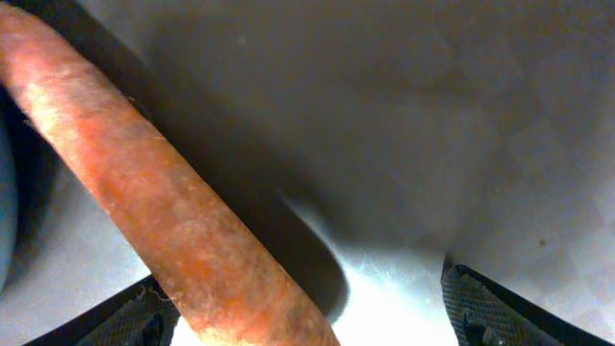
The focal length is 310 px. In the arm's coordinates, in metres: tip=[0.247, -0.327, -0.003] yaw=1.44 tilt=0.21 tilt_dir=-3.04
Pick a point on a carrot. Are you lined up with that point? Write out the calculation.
Carrot: pixel (244, 306)
Spot straight below the gripper: (306, 283)
Error right in the image: about -0.012 m
Error up in the image: about 0.009 m, after correcting for the viewing angle (in raw pixels, the point is below the landing spot)
Image right, in the arm's axes = (cos(yaw), sin(yaw)) = (cos(1.44), sin(1.44)) = (0.130, 0.991)
Image up, in the arm's axes = (-sin(yaw), cos(yaw)) = (-0.991, 0.130)
Move = error right * image right + error up * image up = -0.012 * (0.130, 0.991) + 0.009 * (-0.991, 0.130) = (-0.010, -0.011) m
Goal = tip + move = (0.247, -0.327) + (-0.010, -0.011) = (0.237, -0.338) m
Length of the move = sqrt((-0.010)^2 + (-0.011)^2) = 0.015 m
Lined up (within 0.02 m)? 0.015 < 0.02, so yes
